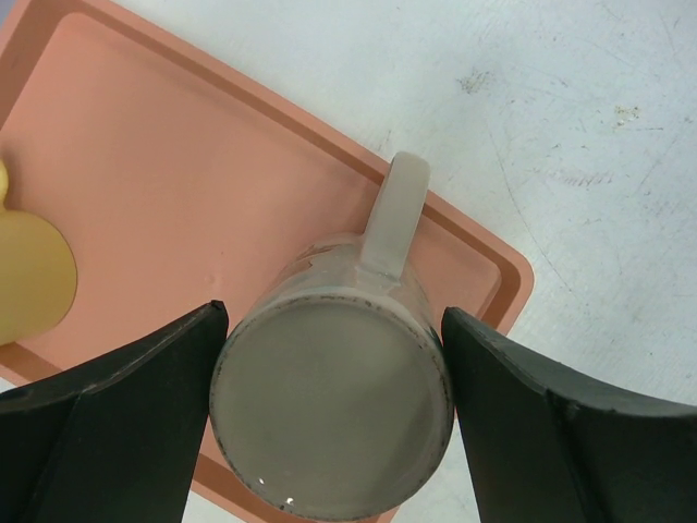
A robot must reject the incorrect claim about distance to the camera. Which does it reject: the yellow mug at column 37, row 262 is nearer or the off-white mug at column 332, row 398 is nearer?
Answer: The yellow mug is nearer
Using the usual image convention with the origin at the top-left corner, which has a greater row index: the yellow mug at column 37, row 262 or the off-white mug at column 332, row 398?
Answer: The off-white mug
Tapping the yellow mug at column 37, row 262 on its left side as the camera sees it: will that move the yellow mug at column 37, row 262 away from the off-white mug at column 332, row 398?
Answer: No
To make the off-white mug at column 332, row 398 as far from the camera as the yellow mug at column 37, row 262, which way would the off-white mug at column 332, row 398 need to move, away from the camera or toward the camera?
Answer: Away from the camera
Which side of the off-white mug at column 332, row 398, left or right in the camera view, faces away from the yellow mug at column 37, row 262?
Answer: Right
